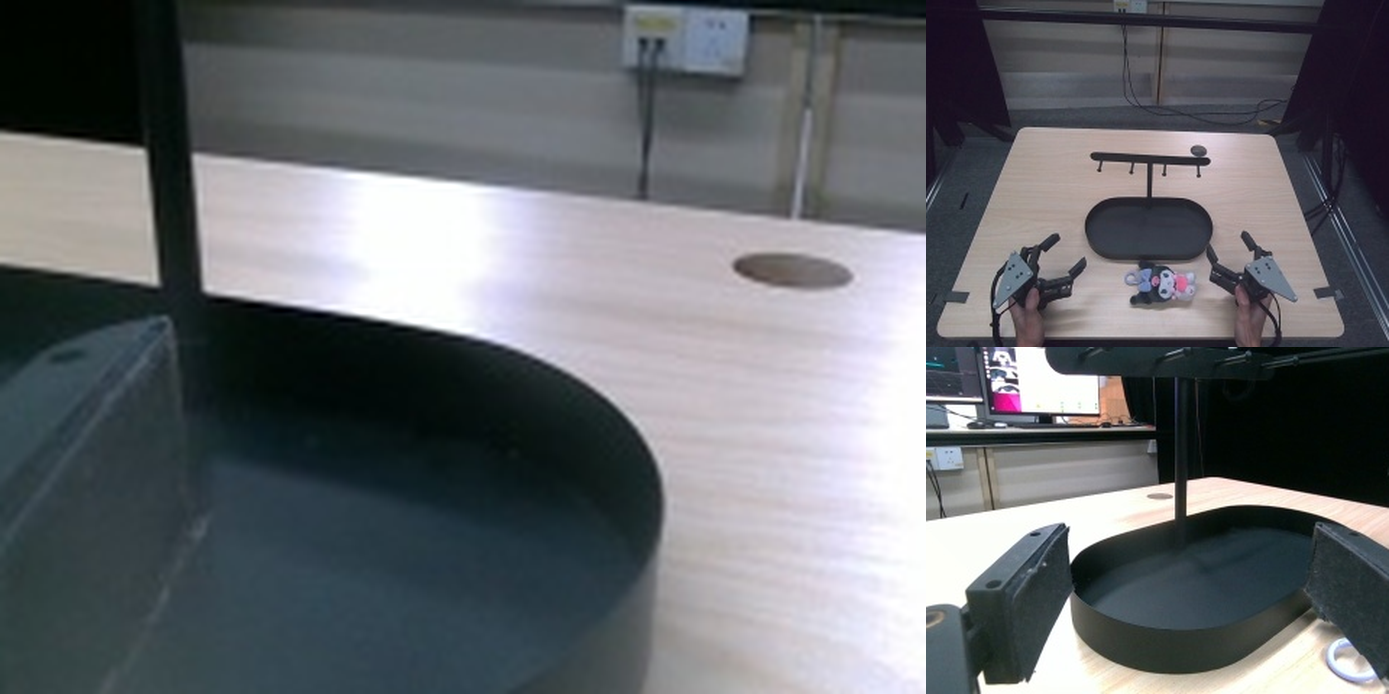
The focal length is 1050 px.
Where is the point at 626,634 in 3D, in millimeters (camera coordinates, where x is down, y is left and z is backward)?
(48, -28, -177)

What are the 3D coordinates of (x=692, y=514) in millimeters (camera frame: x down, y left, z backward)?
(41, -57, -259)

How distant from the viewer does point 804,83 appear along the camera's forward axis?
135.4cm

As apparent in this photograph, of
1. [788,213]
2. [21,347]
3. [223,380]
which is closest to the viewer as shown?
[223,380]

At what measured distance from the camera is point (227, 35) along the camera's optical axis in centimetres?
169.2

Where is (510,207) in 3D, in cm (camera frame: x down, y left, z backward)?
(-7.2, -2.5, -53.2)

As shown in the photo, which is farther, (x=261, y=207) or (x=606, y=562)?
(x=261, y=207)

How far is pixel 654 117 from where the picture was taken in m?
1.46

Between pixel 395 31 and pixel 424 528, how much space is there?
4.669 feet

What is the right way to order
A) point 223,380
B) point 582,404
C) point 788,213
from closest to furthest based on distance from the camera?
1. point 582,404
2. point 223,380
3. point 788,213

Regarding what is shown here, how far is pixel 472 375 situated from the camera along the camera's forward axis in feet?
0.89

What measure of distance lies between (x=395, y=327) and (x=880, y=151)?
1226 mm

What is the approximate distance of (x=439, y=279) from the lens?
0.42 meters

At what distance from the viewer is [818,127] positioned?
1.36m

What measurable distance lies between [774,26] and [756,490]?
3.995ft

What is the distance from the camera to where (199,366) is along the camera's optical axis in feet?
0.98

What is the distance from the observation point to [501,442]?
0.897ft

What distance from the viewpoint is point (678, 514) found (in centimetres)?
25.9

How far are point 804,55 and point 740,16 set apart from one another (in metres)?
0.10

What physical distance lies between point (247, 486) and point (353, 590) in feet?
0.17

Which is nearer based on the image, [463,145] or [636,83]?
[636,83]

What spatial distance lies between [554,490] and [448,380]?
0.137 feet

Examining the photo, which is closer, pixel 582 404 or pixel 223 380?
pixel 582 404
